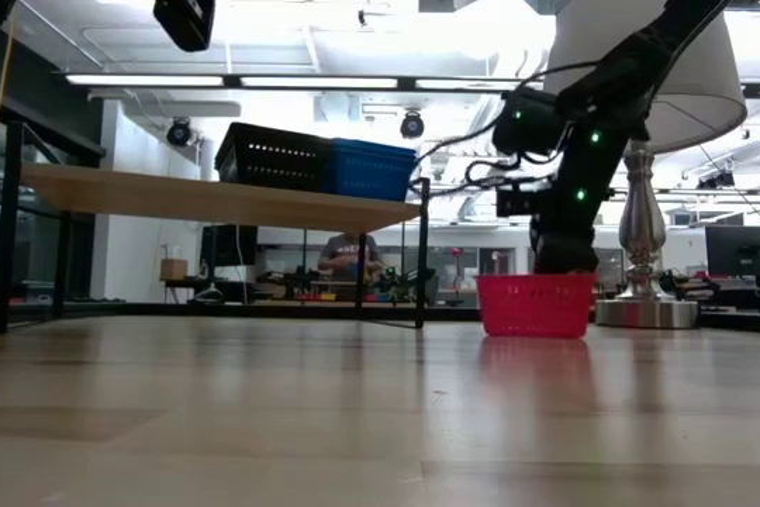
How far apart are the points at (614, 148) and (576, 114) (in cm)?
7.0
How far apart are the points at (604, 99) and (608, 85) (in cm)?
1.6
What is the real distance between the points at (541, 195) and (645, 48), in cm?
16.9
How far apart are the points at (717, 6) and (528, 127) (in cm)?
20.5
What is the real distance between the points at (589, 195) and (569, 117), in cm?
8.4
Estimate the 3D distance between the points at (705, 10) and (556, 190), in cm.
21.4
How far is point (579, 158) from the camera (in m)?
0.474
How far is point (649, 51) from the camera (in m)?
0.448
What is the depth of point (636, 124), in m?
0.452
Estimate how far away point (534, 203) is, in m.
0.499
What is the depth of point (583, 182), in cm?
47.8
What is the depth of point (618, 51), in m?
0.459
